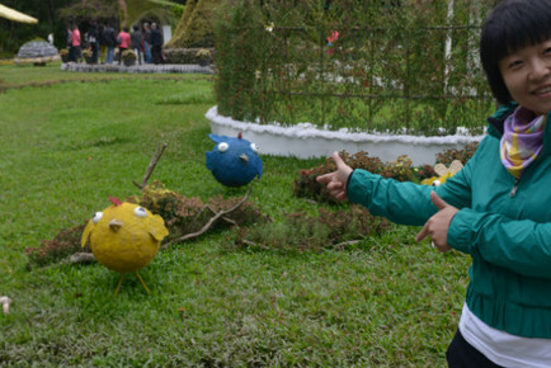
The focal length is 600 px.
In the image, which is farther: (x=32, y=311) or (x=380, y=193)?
(x=32, y=311)

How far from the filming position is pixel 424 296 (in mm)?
4343

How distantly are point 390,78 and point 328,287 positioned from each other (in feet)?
13.3

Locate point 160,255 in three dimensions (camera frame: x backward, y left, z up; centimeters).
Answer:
(-499, 95, -60)

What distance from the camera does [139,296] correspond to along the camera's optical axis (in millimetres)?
4283

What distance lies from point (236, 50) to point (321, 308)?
5301mm

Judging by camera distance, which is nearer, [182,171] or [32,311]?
[32,311]

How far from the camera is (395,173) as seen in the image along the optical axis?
637 centimetres

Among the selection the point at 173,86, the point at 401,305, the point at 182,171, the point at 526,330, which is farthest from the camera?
the point at 173,86

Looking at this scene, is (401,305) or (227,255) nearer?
(401,305)

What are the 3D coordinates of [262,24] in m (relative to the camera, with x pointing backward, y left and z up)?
(-8.25, 0.18, 2.18)

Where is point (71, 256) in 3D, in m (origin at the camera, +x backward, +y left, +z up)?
(-4.76, 1.62, -0.58)

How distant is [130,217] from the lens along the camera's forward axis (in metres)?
4.04

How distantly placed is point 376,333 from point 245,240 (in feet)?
5.66

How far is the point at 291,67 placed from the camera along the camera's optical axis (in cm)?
826

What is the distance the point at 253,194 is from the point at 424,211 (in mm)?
4867

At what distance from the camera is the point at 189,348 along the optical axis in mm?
3606

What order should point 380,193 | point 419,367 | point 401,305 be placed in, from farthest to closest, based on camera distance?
point 401,305, point 419,367, point 380,193

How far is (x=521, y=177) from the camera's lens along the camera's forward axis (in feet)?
5.32

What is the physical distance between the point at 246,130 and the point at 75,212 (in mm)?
3093

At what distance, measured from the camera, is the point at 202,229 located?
541 cm

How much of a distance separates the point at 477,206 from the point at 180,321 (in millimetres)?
2638

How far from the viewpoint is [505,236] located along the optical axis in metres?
1.50
